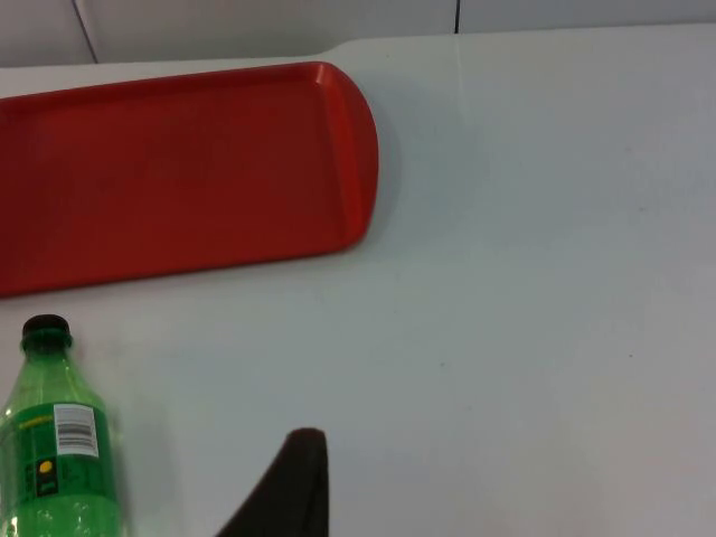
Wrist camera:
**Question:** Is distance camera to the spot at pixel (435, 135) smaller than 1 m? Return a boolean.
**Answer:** true

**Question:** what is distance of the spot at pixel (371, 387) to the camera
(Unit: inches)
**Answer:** 17.7

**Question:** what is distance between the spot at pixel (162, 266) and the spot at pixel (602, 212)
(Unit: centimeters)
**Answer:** 34.6

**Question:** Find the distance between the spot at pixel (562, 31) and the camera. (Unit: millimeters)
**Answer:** 718

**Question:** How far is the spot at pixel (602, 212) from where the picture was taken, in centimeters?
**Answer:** 54.3

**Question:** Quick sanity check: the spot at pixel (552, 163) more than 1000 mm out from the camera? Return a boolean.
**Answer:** false

